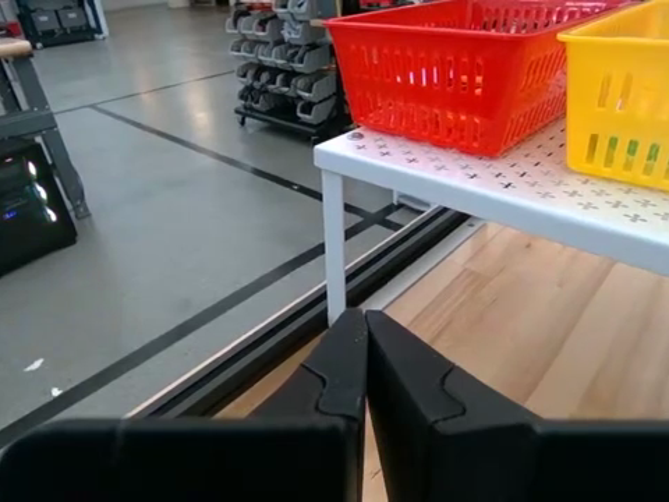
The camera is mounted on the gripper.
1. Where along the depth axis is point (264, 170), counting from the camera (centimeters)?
270.3 cm from the camera.
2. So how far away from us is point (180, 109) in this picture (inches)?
Depth: 153.3 in.
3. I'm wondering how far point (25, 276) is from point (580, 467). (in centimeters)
Close to 227.1 cm.
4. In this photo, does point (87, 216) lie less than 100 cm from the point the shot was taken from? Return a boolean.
false
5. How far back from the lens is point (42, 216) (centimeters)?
Maybe 199.1 cm.
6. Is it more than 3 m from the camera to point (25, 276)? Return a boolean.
false
